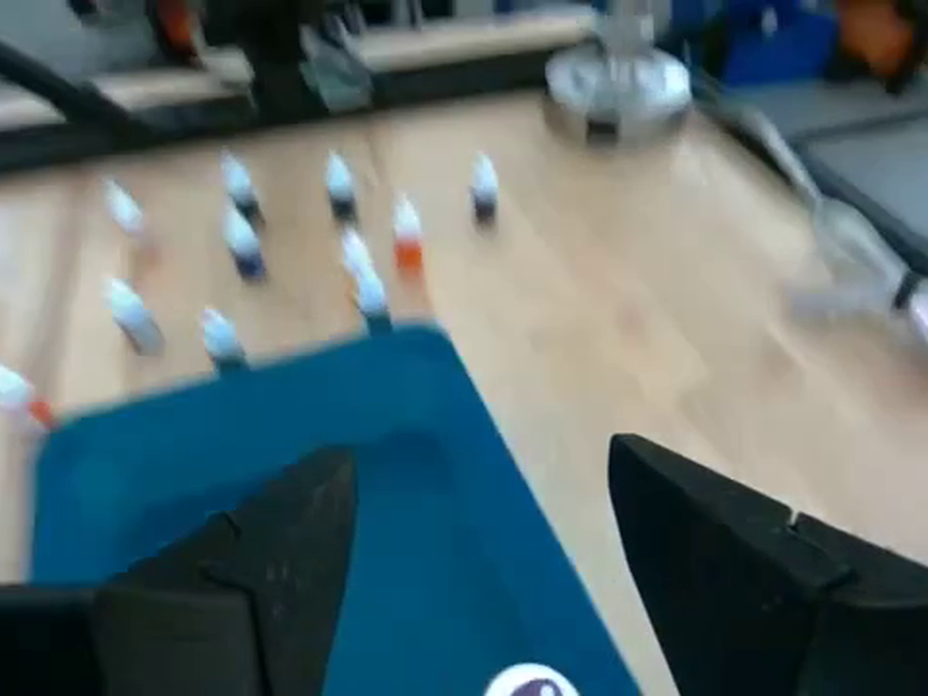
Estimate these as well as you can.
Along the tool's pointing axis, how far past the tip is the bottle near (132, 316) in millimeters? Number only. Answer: 259
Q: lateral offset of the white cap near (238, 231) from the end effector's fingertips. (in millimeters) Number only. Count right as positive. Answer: -132
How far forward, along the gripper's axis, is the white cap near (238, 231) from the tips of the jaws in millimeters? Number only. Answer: 319
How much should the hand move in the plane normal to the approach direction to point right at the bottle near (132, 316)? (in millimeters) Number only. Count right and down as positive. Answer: -184, 56
